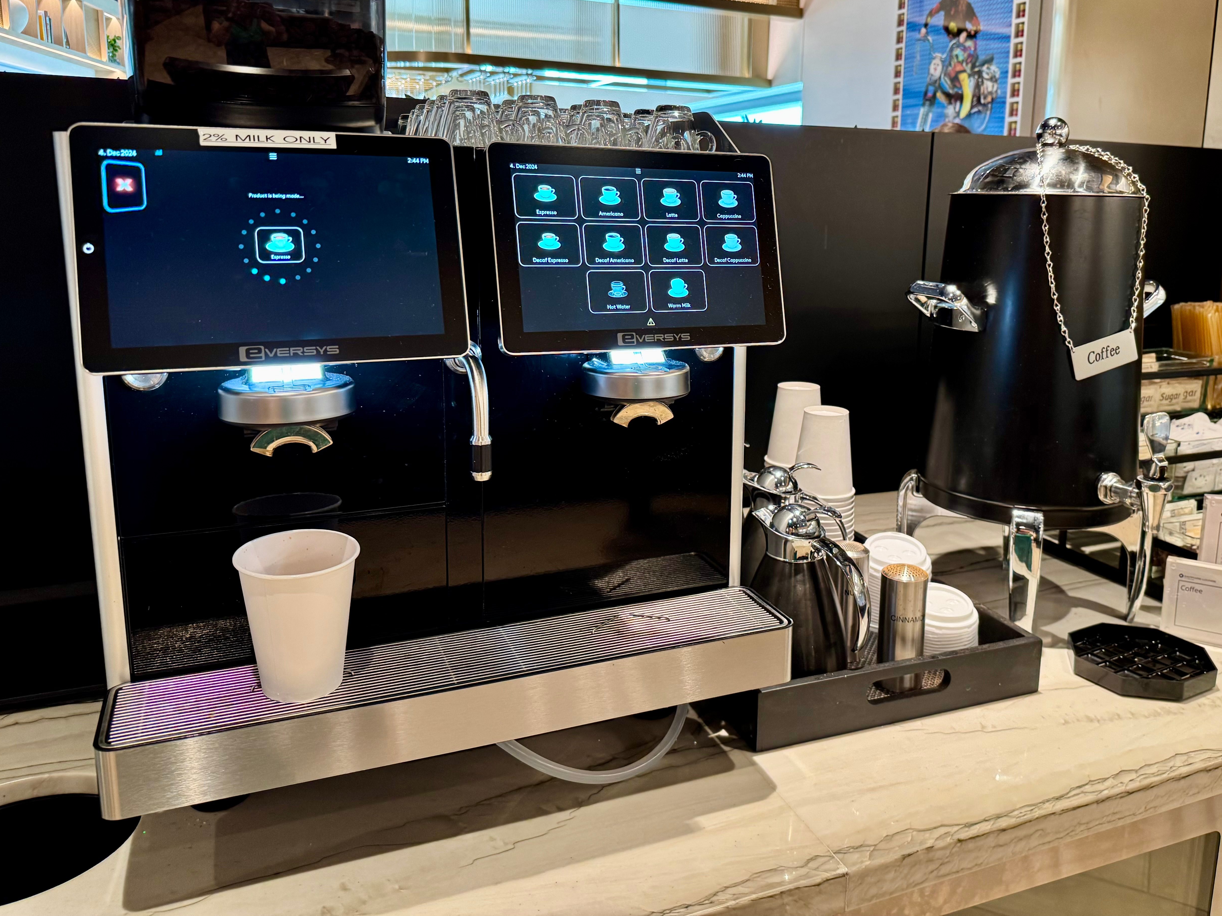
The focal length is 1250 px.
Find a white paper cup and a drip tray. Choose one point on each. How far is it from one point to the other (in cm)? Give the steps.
White paper cup: pixel (298, 609), depth ≈ 84.3 cm
Drip tray: pixel (433, 697), depth ≈ 88.5 cm
Offset across the image ≈ 10.7 cm
Depth offset = 88.5 - 84.3 = 4.2 cm
Straight-line distance = sqrt(offset across the image^2 + depth offset^2) = sqrt(10.7^2 + 4.2^2) = 11.5 cm
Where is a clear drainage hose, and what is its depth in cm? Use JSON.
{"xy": [599, 774], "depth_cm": 98.5}
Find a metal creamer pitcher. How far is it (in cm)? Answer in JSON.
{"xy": [811, 589], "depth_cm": 108.2}
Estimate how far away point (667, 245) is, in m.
0.99
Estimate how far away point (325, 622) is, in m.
0.86
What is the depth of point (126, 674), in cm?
89.6
